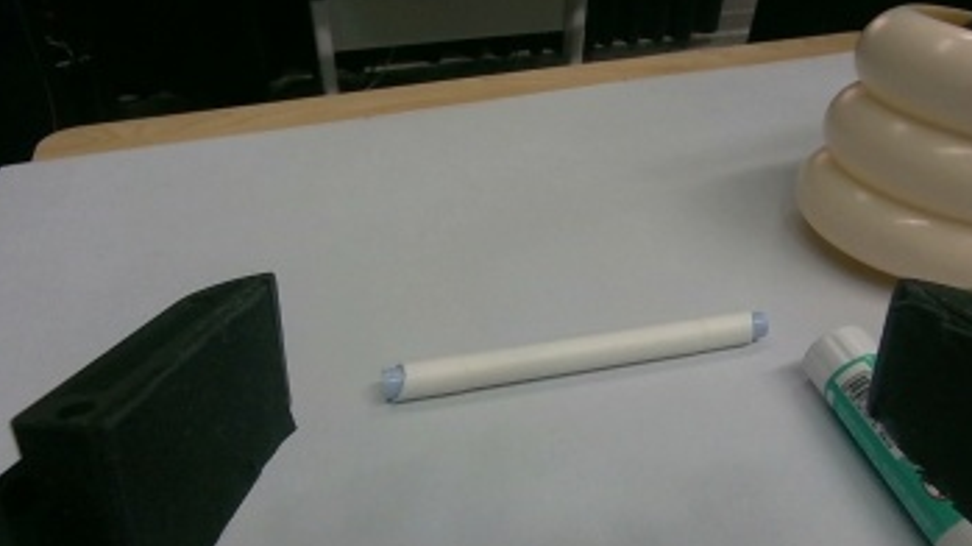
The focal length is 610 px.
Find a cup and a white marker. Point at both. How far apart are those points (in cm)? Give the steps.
Cup: at (967, 151), depth ≈ 22.5 cm
White marker: at (580, 352), depth ≈ 22.3 cm
Offset across the image ≈ 16.4 cm
Depth offset = 22.5 − 22.3 = 0.2 cm
Distance = √(offset across the image² + depth offset²) = √(16.4² + 0.2²) = 16.4 cm
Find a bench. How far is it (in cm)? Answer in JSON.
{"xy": [488, 193], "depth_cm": 32.6}
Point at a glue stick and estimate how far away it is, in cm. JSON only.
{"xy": [903, 480], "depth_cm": 17.8}
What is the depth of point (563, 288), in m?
0.264
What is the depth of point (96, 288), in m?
0.252
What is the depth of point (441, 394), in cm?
21.3
